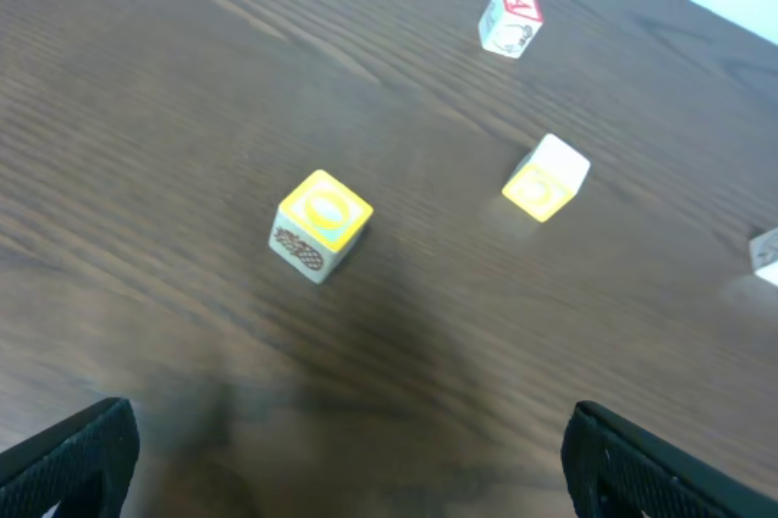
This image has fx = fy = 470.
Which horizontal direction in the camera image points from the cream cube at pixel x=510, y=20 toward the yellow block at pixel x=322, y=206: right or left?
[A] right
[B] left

[B]

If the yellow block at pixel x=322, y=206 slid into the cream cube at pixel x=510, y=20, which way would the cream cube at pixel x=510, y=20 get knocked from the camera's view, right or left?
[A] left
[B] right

[B]

